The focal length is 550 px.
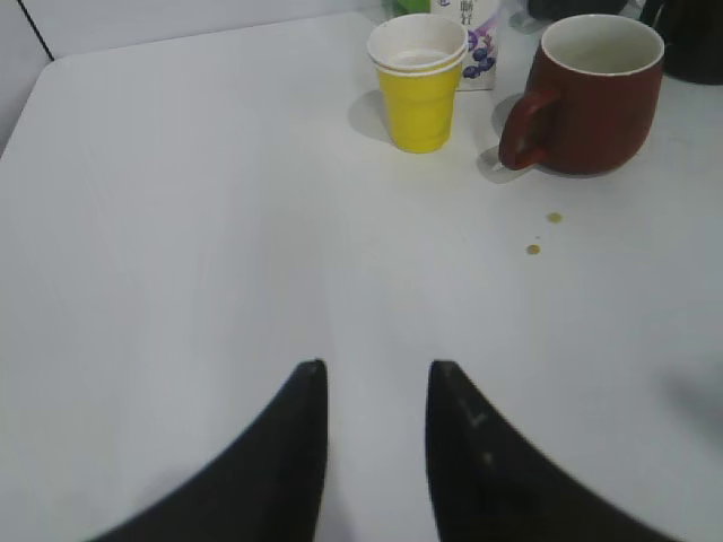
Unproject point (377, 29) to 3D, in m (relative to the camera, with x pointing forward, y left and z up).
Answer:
(0.412, -0.012, 0.164)

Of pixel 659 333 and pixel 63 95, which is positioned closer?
pixel 659 333

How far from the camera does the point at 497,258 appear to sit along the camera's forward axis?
36.4 centimetres

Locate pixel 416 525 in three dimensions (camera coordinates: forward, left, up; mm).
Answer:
(263, -25, -129)

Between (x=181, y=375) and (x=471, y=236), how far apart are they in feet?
0.676

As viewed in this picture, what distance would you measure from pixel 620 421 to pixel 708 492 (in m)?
0.047

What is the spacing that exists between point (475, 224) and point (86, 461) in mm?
275

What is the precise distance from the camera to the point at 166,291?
1.226 ft

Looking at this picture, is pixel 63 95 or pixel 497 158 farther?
pixel 63 95

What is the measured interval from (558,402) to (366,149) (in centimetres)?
24.8

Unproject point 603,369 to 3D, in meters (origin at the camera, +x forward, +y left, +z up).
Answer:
(0.305, -0.132, -0.064)

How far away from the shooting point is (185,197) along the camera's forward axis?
1.428 ft

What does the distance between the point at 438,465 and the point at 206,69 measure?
537 millimetres

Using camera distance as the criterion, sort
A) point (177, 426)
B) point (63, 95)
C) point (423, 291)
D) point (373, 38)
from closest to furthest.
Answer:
point (177, 426) < point (423, 291) < point (373, 38) < point (63, 95)

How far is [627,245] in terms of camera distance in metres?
0.360

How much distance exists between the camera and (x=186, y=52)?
23.14 inches

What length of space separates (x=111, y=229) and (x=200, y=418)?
183 mm

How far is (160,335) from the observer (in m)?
0.350

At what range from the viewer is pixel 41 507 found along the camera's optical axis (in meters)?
0.287

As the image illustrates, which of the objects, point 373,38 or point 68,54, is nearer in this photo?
point 373,38

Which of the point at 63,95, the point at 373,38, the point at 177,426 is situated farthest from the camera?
the point at 63,95

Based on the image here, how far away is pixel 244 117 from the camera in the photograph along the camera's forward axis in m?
0.498

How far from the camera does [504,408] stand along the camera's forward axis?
0.296m
